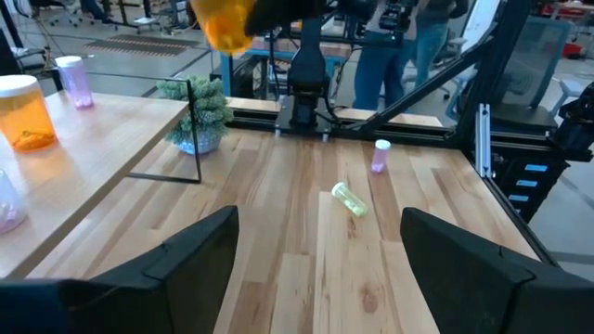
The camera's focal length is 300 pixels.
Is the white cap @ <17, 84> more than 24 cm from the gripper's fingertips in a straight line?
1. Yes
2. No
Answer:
1
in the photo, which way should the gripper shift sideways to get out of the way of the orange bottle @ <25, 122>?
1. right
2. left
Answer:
1
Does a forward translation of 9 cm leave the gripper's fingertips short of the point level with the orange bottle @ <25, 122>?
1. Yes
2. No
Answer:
1
